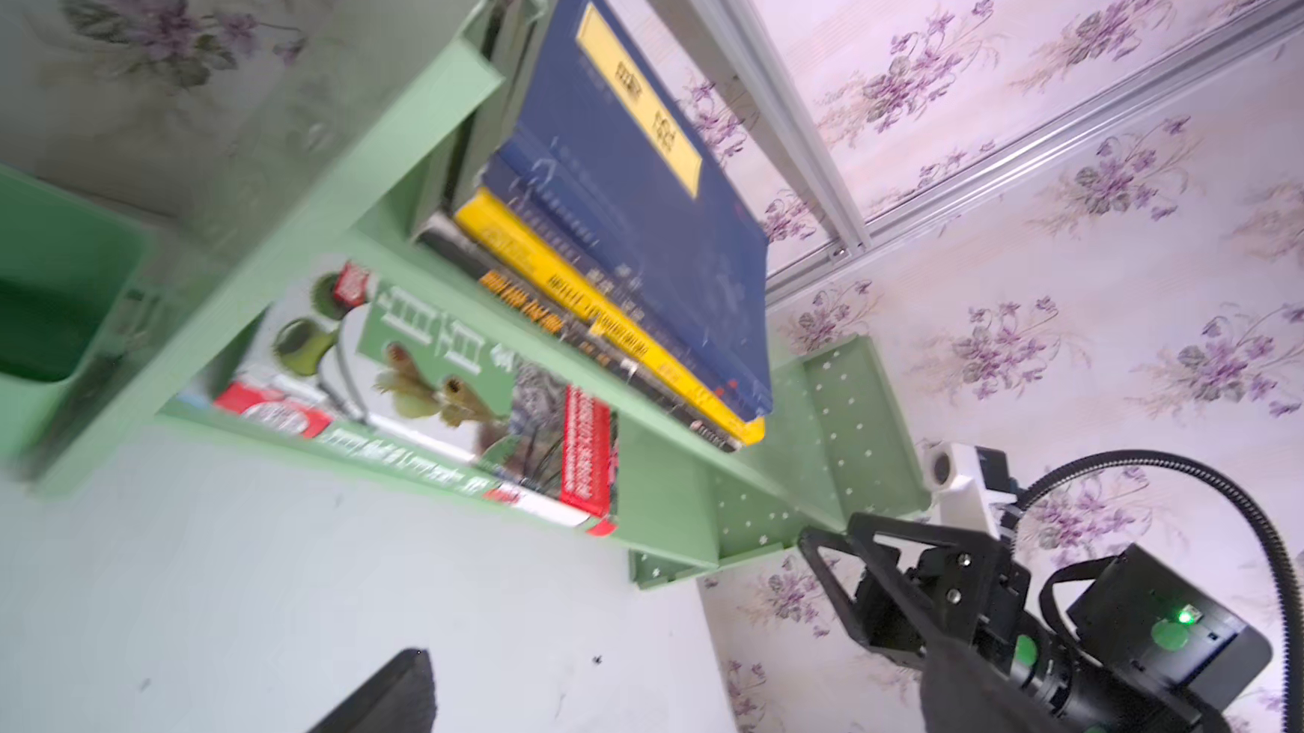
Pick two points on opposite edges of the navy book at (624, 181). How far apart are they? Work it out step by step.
Physical size ≈ 18.7 cm
Edges: (537, 52), (772, 400)
Apparent size = √((772 − 537)² + (400 − 52)²) = 420 px
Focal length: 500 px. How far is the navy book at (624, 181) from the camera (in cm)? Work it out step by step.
Distance from the camera = focal length × physical size / apparent size = 500 × 18.7 / 420 = 22.3 cm
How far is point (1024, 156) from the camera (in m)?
0.650
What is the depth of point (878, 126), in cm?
56.9
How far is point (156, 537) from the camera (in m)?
0.292
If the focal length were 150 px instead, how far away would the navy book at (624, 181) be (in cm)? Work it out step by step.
Distance from the camera = focal length × physical size / apparent size = 150 × 18.7 / 420 = 6.7 cm
